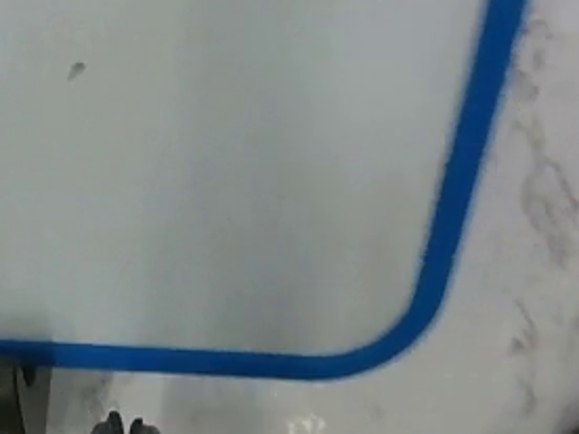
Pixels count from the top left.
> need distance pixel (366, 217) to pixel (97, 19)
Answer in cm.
7.1 cm.
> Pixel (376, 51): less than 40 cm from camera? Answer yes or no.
Yes.
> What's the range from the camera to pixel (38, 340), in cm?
17.2 cm.
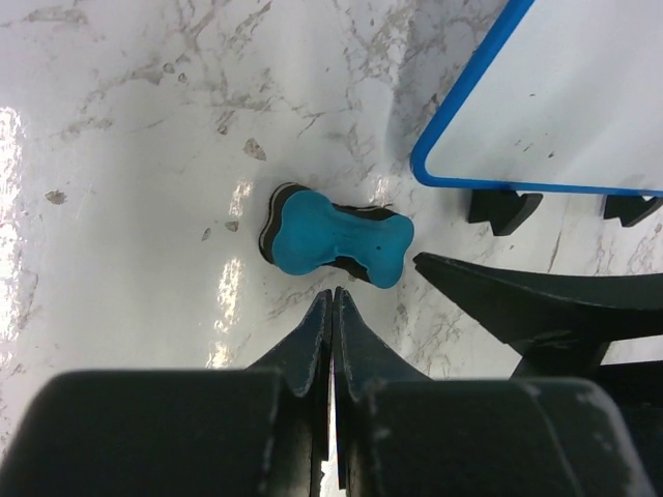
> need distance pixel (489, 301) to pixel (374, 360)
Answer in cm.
13.2 cm.
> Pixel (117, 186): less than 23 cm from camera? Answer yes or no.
Yes.
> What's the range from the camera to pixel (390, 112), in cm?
20.0 cm.
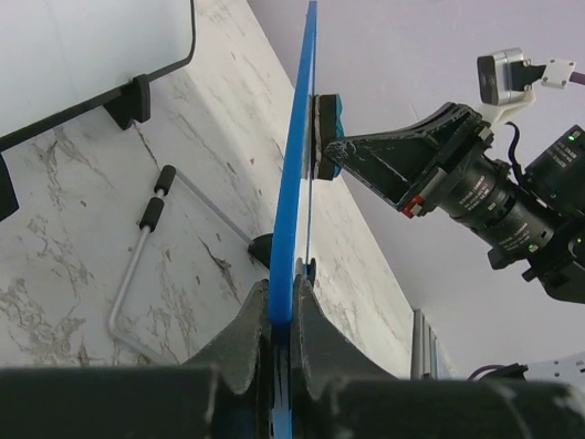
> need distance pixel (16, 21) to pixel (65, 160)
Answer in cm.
8.2 cm.
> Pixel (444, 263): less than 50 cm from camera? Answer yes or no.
No.
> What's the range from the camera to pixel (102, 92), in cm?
25.5 cm.
